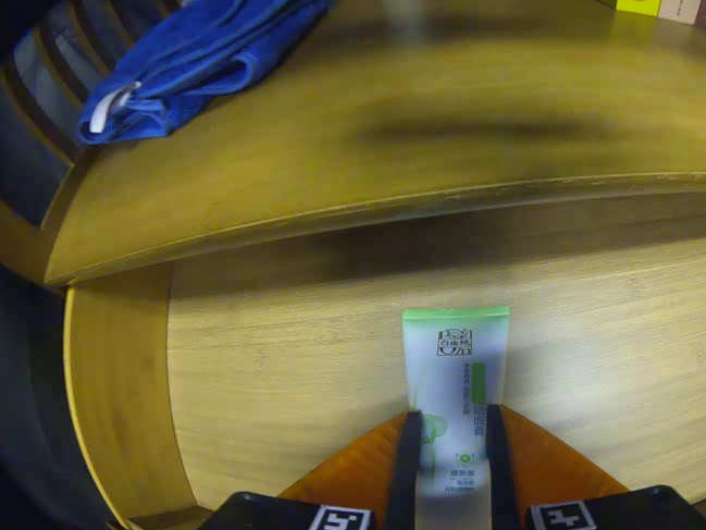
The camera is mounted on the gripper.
I want to know how far pixel (548, 457) is from the camera. Answer in a sentence. Answer: The distance from the camera to pixel (548, 457) comes out to 3.6 inches.
How far away from the viewer does pixel (233, 84) sit? Answer in a sentence. Answer: The distance between the lens and pixel (233, 84) is 7.7 inches.
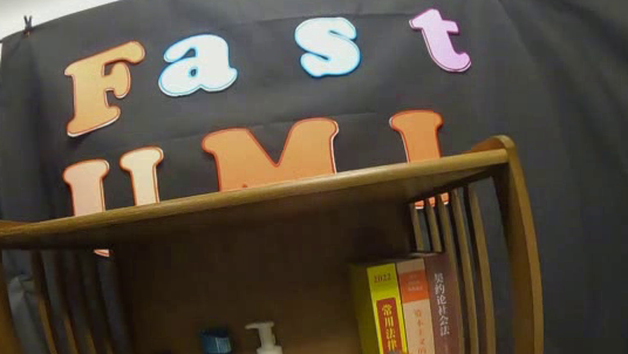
I want to know how far pixel (472, 96) is from the camera. Answer in a sentence. Answer: The distance from the camera to pixel (472, 96) comes out to 46.8 inches.
How far away from the viewer does pixel (123, 331) sit? Answer in a sentence. Answer: The distance between the lens and pixel (123, 331) is 23.3 inches.
